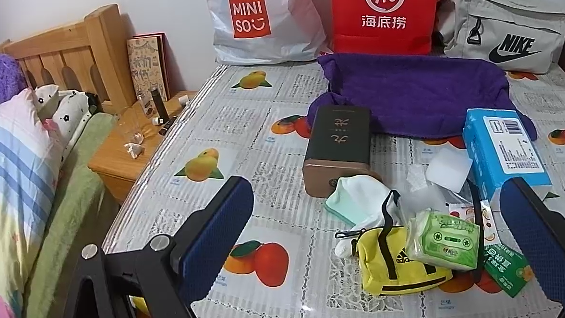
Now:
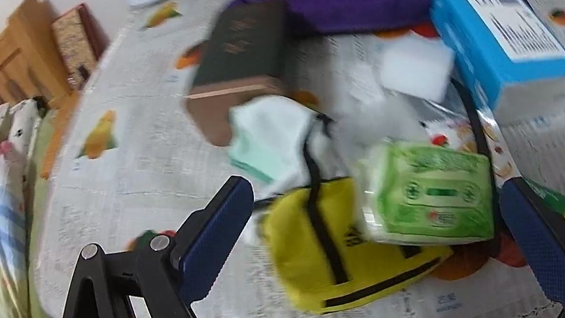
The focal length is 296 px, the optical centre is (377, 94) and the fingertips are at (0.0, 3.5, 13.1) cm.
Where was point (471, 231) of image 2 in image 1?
[465, 262]
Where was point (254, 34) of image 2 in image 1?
[349, 130]
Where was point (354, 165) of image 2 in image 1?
[408, 220]
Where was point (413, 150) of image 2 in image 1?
[441, 216]
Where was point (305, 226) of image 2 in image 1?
[378, 246]
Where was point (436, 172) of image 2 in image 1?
[451, 229]
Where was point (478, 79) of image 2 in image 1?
[484, 181]
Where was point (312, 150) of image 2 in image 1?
[386, 209]
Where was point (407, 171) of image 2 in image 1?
[436, 225]
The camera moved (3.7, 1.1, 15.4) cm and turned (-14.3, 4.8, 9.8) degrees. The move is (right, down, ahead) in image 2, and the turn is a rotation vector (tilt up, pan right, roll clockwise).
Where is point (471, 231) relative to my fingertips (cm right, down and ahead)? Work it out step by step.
Same point in image 1: (465, 262)
Lens distortion: too large to triangulate
Depth ≈ 14.4 cm
Right of the camera ≈ 5.2 cm
Down from the camera ≈ 7.5 cm
From the fingertips = (right, down, depth) - fingertips = (5.2, 7.5, 14.4) - (0.0, 3.5, 13.1) = (5.2, 4.0, 1.3) cm
If I closed now, would that point be between the fingertips? no
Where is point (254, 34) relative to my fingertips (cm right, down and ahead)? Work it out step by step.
Same point in image 1: (349, 130)
Lens distortion: too large to triangulate
Depth ≈ 22.5 cm
Right of the camera ≈ -10.1 cm
Down from the camera ≈ -5.0 cm
From the fingertips = (right, down, depth) - fingertips = (-10.1, -5.0, 22.5) - (0.0, 3.5, 13.1) = (-10.1, -8.5, 9.4) cm
If I closed now, would that point be between the fingertips? no
